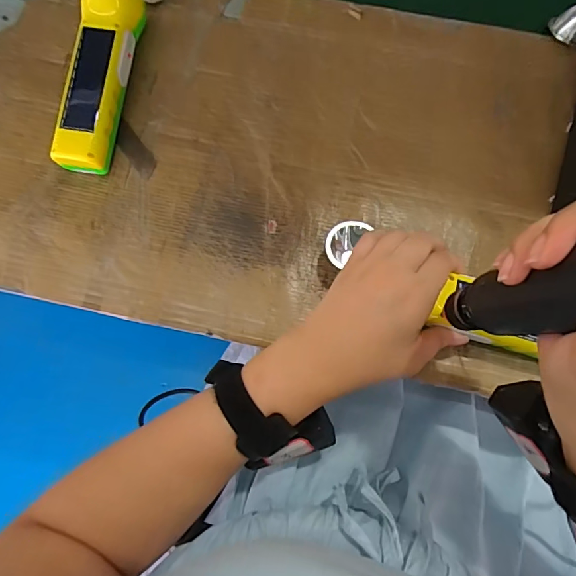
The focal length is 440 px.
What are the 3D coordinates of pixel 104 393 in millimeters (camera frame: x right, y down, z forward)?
(-689, 396, 1657)

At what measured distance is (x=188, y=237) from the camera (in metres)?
0.37

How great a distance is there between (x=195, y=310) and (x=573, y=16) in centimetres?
42.9

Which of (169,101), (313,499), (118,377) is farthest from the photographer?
(118,377)

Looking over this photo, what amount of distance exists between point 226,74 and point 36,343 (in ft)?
4.28

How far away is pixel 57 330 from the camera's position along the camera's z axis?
1424mm

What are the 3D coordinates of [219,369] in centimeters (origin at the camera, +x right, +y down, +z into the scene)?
(-4.8, 5.7, 30.6)

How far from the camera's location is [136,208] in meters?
0.38

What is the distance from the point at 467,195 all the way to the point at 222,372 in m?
0.25

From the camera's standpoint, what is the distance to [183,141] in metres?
0.39

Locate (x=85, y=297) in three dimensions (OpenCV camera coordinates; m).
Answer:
(-0.167, 0.008, 0.361)

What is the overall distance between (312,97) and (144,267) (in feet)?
0.70

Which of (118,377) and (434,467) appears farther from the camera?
(118,377)

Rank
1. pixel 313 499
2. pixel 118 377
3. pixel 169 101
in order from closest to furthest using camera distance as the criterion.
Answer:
pixel 313 499 → pixel 169 101 → pixel 118 377

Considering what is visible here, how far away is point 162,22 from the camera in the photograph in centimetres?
41.6

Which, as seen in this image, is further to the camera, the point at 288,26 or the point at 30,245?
the point at 288,26

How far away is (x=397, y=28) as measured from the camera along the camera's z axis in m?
0.40

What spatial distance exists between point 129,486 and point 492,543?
28.9 cm

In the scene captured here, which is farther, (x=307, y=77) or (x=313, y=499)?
(x=307, y=77)

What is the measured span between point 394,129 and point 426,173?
5.1cm

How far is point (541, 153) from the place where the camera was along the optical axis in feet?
1.23

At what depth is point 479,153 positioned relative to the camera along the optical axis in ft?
1.25

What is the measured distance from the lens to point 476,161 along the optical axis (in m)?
0.38
